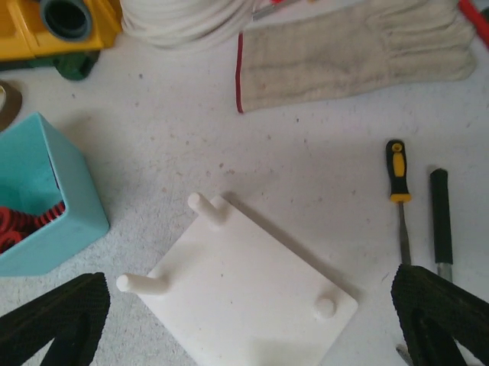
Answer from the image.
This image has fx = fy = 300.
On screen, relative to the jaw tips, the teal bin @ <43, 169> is higher.
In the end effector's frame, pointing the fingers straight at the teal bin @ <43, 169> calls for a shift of 257 millimetres to the left and 81 millimetres down.
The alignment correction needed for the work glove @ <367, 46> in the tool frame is 130 millimetres to the right and 60 millimetres up.
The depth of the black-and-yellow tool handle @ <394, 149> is 273 millimetres.
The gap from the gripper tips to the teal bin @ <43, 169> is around 377 millimetres.
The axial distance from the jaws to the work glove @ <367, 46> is 284 millimetres.
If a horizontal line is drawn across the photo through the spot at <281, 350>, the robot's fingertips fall above it.
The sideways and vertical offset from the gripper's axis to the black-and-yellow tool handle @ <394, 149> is 137 millimetres to the right and 24 millimetres down.
